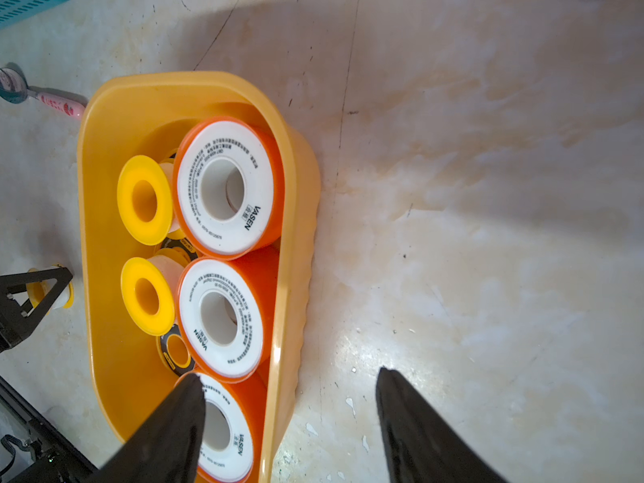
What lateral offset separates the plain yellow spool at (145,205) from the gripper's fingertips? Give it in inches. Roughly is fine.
Left by 4 inches
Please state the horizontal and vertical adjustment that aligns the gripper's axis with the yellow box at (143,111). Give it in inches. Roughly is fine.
Left by 4 inches, up by 3 inches
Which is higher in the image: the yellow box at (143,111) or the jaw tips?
The yellow box at (143,111)
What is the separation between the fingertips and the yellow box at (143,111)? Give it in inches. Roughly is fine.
~7 inches
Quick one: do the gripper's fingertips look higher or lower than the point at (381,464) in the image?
Higher
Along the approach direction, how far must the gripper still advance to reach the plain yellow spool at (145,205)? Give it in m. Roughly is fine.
~0.13 metres
